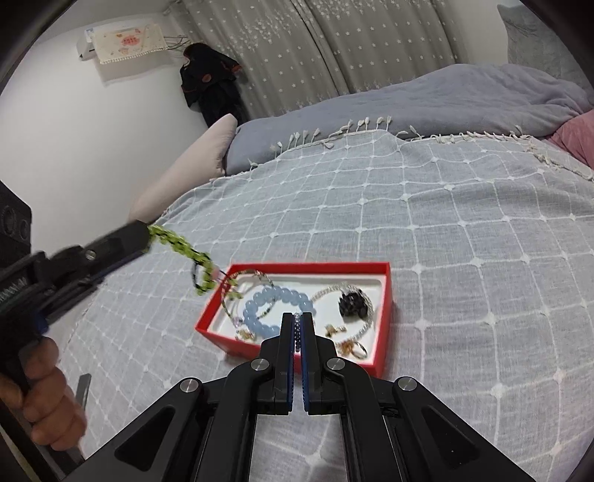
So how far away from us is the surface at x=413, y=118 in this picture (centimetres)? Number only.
45.8
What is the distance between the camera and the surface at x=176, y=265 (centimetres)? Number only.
46.3
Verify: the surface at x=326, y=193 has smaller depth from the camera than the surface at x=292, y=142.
yep
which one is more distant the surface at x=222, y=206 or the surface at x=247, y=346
surface at x=222, y=206
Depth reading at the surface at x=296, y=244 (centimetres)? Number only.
33.9
